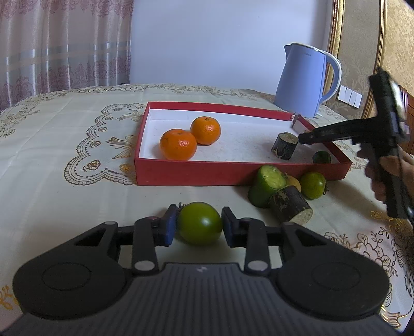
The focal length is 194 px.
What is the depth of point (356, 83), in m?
0.772
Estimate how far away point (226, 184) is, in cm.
20.7
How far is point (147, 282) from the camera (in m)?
0.052
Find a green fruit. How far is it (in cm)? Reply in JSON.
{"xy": [200, 222], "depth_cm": 12.5}
